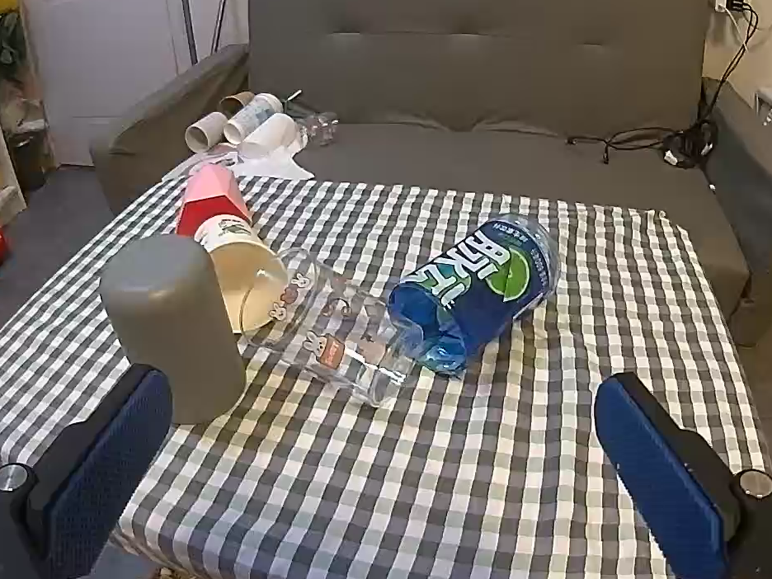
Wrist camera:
Q1. gripper aperture needed for the blue-labelled bottle near (461,297)?
A1. 2.4 inches

Q2. closer to camera: the paper cup near (204,133) or the blue-labelled bottle near (461,297)?
A2. The blue-labelled bottle

